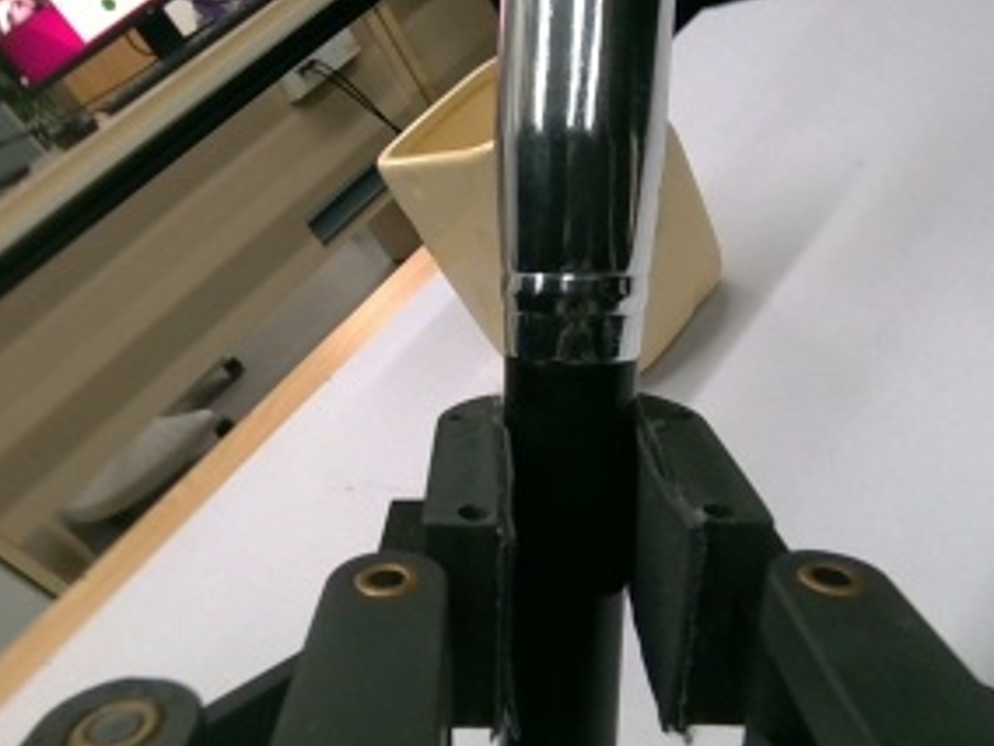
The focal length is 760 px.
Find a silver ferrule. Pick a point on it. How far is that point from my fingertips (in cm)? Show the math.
Where the fingertips would meet: at (552, 467), depth ~ 11.4 cm
Silver ferrule: at (586, 43), depth ~ 7.7 cm
Ahead = object depth - fingertip depth = 7.7 - 11.4 = -3.7 cm
Right of the fingertips ~ 0.0 cm
Down from the fingertips ~ -4.5 cm
Straight-line distance = sqrt(ahead**2 + right**2 + down**2) = sqrt((-3.7)**2 + 0.0**2 + (-4.5)**2) = 5.8 cm
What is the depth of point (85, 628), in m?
0.381
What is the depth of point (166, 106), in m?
1.180
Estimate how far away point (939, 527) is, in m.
0.194
